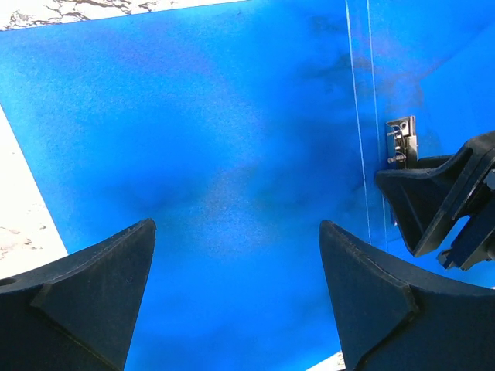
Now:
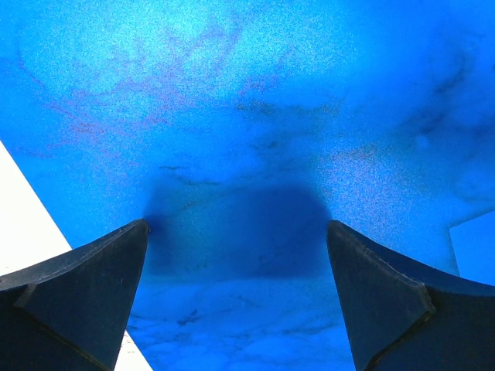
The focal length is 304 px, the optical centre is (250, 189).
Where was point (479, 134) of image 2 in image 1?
[372, 210]
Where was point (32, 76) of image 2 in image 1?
[136, 195]
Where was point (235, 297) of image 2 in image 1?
[248, 313]
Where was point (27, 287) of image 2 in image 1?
on the gripper
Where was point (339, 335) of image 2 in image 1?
[306, 328]
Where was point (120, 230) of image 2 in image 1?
on the gripper
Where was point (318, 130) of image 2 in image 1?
[295, 214]
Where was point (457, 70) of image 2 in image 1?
[360, 181]
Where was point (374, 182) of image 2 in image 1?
hidden
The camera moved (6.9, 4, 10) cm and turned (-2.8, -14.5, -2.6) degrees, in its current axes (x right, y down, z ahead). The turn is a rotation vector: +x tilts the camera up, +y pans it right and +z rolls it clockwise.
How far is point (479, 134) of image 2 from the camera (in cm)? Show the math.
In image 1: (372, 210)
Lens distortion: small
With the camera's turn undone = (372, 210) rotated by (2.8, 14.5, 2.6) degrees = (472, 205)
Disparity in y = 205 - 134 = 71 px
Pixels from centre = 205 - 189 = 16 px
Depth = (focal length * move down - pixels from centre * move ahead) / disparity = (304 * 4 - 16 * 10) / 71 = (1216 - 160) / 71 = 1056 / 71 = 14.9 cm
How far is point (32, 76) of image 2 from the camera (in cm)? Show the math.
In image 1: (136, 195)
Lens distortion: small
With the camera's turn undone = (136, 195) rotated by (2.8, 14.5, 2.6) degrees = (218, 177)
Disparity in x = 218 - 32 = 186 px
Pixels from centre = 218 - 250 = -32 px
Depth = (focal length * move right - pixels from centre * move ahead) / disparity = (304 * 6.9 - (-32) * 10) / 186 = (2097.6 - (-320)) / 186 = 2417.6 / 186 = 13.0 cm
